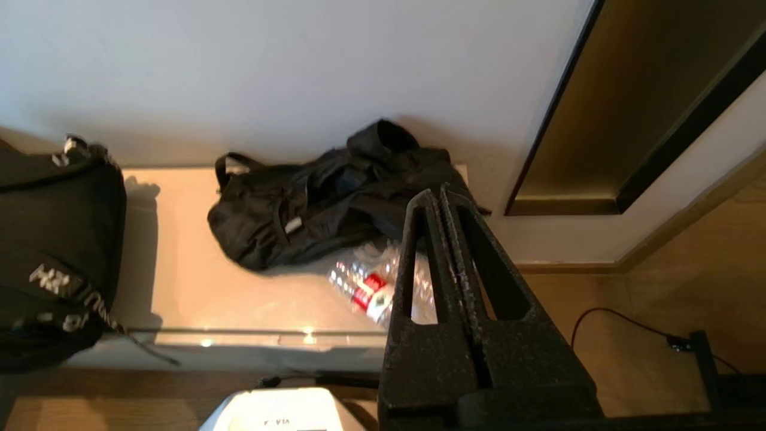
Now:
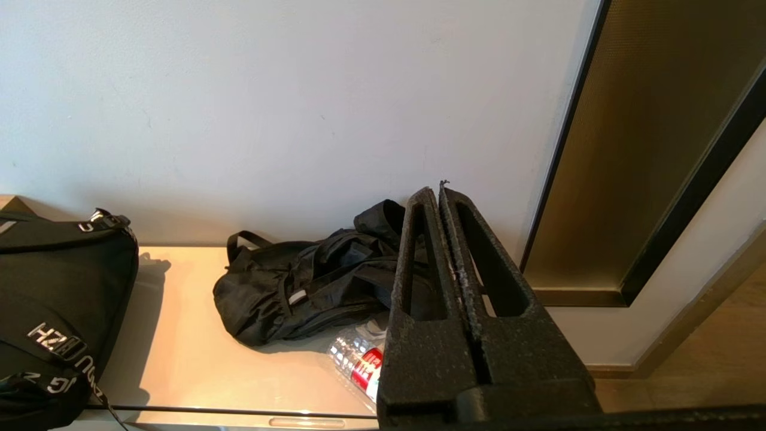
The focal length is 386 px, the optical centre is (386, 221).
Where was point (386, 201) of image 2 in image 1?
[381, 122]
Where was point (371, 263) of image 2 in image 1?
[366, 192]
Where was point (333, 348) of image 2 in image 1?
[332, 273]
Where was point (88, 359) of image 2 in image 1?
[96, 296]
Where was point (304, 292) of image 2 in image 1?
[299, 220]
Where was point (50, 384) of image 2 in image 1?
[65, 322]
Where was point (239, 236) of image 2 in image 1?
[227, 157]
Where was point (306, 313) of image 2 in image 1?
[304, 242]
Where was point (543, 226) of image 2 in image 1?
[545, 141]
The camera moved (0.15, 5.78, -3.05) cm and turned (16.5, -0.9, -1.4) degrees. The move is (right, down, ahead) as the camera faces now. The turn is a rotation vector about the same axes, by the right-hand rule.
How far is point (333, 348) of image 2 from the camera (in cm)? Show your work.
In image 1: (332, 273)
Lens distortion: small
Without the rotation = (332, 273) rotated by (-16.5, 0.9, 1.4) degrees = (331, 393)
Parallax in y = 393 - 348 = 45 px
Pixels from centre = 393 - 221 = 172 px
Depth = (focal length · move down - pixels from centre · move ahead) / parallax = (386 · 5.78 - 172 · (-3.05)) / 45 = (2231.08 - (-524.6)) / 45 = 2755.68 / 45 = 61.2 cm
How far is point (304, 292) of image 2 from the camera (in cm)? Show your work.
In image 1: (299, 220)
Lens distortion: small
Without the rotation = (299, 220) rotated by (-16.5, 0.9, 1.4) degrees = (301, 332)
Parallax in y = 332 - 292 = 40 px
Pixels from centre = 332 - 221 = 111 px
Depth = (focal length · move down - pixels from centre · move ahead) / parallax = (386 · 5.78 - 111 · (-3.05)) / 40 = (2231.08 - (-338.55)) / 40 = 2569.63 / 40 = 64.2 cm
